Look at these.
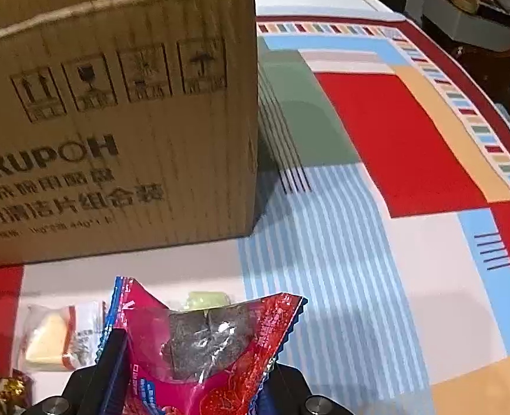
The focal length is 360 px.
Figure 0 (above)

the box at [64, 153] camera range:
140 mm
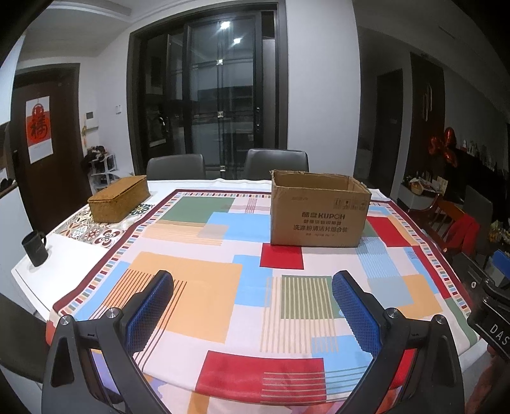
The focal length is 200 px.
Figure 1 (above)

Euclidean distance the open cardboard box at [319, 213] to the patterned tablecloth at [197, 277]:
293 mm
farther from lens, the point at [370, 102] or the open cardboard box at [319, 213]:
The point at [370, 102]
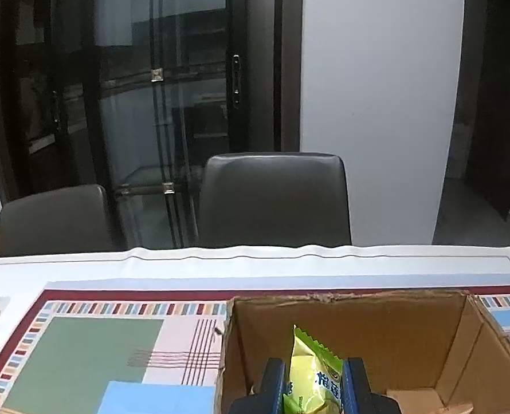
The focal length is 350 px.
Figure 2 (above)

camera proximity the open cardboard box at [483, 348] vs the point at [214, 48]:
The open cardboard box at [483, 348]
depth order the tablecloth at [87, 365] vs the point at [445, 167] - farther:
The point at [445, 167]
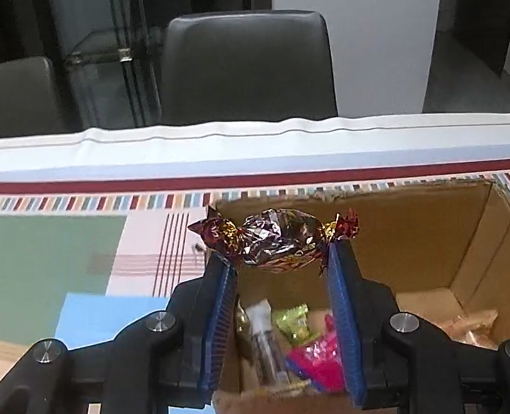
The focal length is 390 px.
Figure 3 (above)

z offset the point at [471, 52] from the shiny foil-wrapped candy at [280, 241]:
2533 mm
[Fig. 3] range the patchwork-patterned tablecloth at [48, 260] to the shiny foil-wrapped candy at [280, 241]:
412 mm
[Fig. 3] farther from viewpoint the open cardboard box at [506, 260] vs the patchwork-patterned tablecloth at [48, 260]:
The patchwork-patterned tablecloth
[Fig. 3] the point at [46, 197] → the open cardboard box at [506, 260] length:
567 mm
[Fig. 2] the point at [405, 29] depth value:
1083 mm
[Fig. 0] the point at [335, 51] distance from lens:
386 mm
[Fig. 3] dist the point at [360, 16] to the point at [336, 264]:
1269 mm
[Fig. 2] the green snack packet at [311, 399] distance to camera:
91 mm
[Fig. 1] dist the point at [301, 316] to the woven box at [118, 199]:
654 mm
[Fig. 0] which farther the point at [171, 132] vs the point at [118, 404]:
The point at [171, 132]
